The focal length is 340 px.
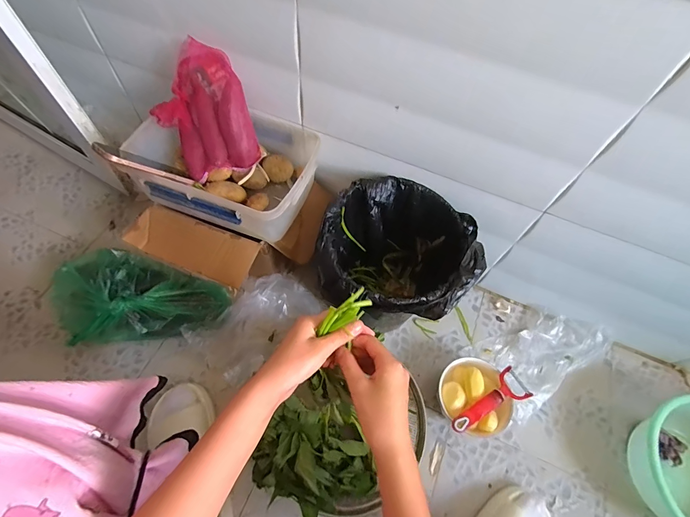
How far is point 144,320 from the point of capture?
0.635 meters

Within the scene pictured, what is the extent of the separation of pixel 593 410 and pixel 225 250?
2.736 ft

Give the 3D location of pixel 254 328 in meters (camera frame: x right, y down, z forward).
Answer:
(-0.197, 0.152, 0.738)

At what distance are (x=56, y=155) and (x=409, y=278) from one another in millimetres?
975

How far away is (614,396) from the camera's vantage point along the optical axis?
74.3 centimetres

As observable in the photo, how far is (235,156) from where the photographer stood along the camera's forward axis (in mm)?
632

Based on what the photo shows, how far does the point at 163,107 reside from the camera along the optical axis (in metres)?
0.602

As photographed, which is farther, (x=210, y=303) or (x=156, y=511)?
(x=210, y=303)

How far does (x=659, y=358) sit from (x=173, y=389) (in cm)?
105.3

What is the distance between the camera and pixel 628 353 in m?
0.801

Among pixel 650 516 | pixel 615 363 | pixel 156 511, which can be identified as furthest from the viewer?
pixel 615 363

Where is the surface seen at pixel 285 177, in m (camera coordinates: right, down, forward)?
(-0.119, -0.161, 0.680)

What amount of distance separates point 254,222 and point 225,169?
0.151 metres

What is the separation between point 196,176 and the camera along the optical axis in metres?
0.655

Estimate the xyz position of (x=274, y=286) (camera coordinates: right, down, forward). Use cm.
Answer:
(-15.5, 6.1, 74.7)

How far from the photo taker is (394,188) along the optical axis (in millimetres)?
633

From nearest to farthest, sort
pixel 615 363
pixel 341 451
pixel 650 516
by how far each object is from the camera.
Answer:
pixel 341 451
pixel 650 516
pixel 615 363

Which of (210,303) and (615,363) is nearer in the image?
(210,303)

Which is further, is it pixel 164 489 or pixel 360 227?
pixel 360 227

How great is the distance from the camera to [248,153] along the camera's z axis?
0.632 meters

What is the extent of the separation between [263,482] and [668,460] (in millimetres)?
786

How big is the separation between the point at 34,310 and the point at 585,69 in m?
1.177

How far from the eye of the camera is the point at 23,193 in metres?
0.878
